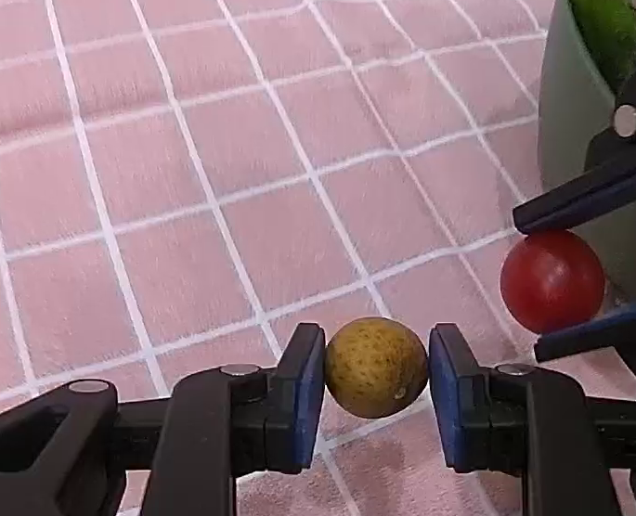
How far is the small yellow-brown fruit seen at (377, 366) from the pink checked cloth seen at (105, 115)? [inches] 6.7 in
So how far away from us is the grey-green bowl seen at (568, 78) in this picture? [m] 0.213 m
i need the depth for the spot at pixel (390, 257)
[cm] 24.9 cm
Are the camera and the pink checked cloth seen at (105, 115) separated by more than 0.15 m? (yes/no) yes
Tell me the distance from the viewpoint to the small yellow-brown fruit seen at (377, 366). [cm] 14.6 cm
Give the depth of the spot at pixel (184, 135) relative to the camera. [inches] 10.3 in
